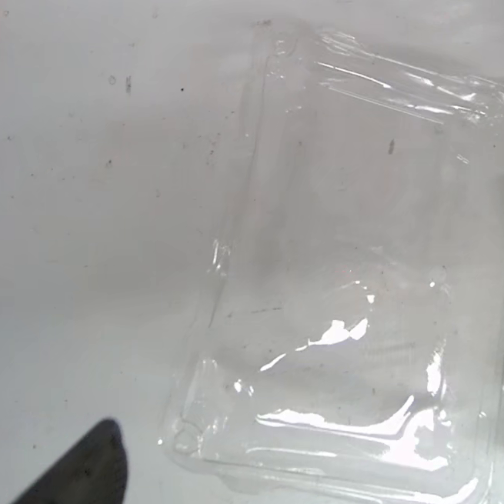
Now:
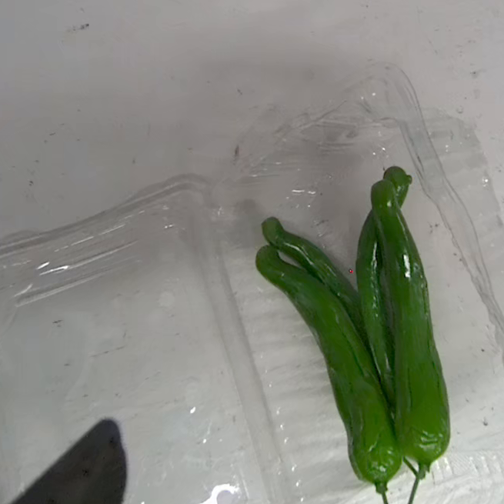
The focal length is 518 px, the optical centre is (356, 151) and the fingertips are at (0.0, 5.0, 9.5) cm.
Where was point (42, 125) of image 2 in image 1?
[225, 103]
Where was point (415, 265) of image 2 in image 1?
out of view
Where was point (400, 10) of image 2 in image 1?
out of view
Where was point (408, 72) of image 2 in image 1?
out of view
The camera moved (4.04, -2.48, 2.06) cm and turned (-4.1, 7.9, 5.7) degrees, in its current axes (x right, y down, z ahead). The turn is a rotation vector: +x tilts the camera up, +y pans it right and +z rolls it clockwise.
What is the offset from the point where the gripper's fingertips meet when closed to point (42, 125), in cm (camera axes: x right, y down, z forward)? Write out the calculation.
In image 1: (225, 103)
Lens distortion: small
With the camera's turn undone = (225, 103) rotated by (4.1, -7.9, -5.7) degrees = (138, 80)
Parallax in x = 138 - 42 = 96 px
Pixels from centre = 138 - 356 = -218 px
Depth = (focal length * move right - pixels from centre * move ahead) / parallax = (518 * 4.04 - (-218) * 2.06) / 96 = (2092.72 - (-449.08)) / 96 = 2541.8 / 96 = 26.5 cm
Right of the camera = (x - centre x) * depth / focal length = (42 - 356) * 26.5 / 518 = -16.1 cm
Down from the camera = (y - centre y) * depth / focal length = (125 - 151) * 26.5 / 518 = -1.3 cm
Offset = (right, down, depth) - fingertips = (-16.1, -1.3, 26.5) - (0.0, 5.0, 9.5) = (-16.1, -6.3, 17.0) cm
If I closed now, would that point be between the fingertips? no
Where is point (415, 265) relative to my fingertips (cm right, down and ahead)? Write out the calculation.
In image 1: out of view, so can't triangulate
Depth ~ 23.1 cm
Right of the camera ~ 2.7 cm
Down from the camera ~ 4.8 cm
Offset = (right, down, depth) - fingertips = (2.7, 4.8, 23.1) - (0.0, 5.0, 9.5) = (2.7, -0.2, 13.6) cm
If I closed now, would that point be between the fingertips? no
